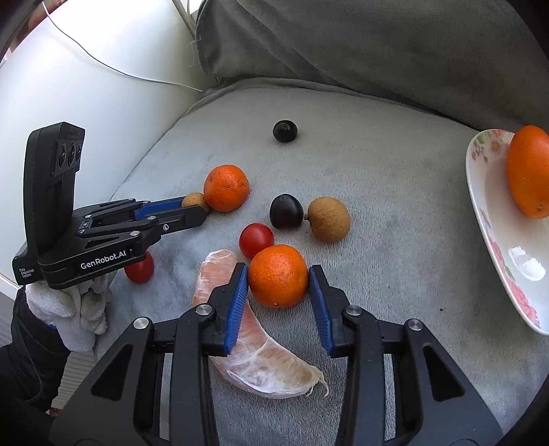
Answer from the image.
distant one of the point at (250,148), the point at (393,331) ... The point at (250,148)
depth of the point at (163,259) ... 17 cm
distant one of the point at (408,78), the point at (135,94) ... The point at (135,94)
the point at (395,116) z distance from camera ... 18 cm
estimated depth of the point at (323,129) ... 20 cm
